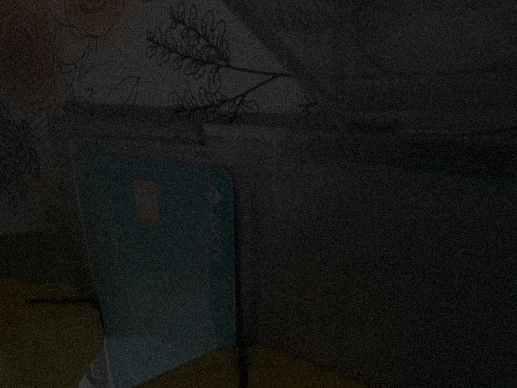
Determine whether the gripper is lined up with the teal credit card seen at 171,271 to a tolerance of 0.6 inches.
no
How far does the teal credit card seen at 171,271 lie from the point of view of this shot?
Estimated at 3.8 inches.
